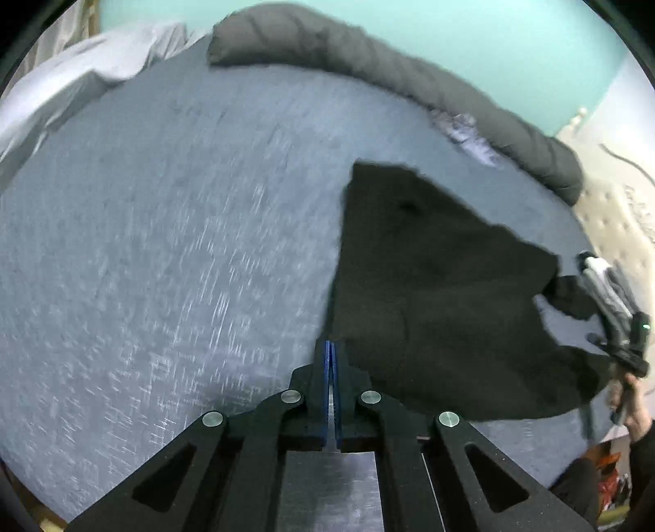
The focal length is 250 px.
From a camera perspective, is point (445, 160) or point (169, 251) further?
point (445, 160)

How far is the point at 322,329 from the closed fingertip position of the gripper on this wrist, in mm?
84

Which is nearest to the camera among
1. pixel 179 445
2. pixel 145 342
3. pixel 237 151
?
pixel 179 445

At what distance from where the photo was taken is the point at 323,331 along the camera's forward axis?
0.699 ft

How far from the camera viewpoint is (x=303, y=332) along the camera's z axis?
207 millimetres

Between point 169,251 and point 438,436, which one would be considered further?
point 169,251

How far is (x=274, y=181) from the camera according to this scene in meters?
0.29

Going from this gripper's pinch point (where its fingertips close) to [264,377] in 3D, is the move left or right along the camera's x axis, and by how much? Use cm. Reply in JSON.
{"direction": "left", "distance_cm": 4.7}

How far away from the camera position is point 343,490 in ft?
0.47

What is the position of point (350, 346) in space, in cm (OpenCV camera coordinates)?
(1.9, 5.6, 20.3)

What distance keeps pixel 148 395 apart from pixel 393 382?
7.60 inches

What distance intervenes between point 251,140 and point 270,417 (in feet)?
1.19

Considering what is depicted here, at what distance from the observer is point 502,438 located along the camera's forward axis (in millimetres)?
205

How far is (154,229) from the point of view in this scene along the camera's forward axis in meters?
0.20

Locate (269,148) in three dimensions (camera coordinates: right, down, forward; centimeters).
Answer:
(-8.2, -18.7, 32.1)

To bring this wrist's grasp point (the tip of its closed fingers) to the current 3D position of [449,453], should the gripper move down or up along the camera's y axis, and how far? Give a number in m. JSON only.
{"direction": "down", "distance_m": 0.017}

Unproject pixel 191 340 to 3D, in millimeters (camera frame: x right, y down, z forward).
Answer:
(-101, 46, 165)

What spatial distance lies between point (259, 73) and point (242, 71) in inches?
1.99

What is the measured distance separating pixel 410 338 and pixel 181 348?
0.20m

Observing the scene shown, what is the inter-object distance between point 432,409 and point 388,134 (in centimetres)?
54.7

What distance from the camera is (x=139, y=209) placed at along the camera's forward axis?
19.9cm

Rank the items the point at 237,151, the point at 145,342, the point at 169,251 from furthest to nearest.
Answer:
1. the point at 237,151
2. the point at 169,251
3. the point at 145,342

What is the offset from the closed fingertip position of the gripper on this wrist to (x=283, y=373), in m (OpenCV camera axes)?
(-0.033, 0.038, 0.052)

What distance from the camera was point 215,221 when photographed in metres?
0.23

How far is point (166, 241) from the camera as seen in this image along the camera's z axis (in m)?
0.20

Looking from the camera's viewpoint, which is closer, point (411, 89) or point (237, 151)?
point (237, 151)

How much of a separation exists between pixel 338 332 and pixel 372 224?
0.473 feet
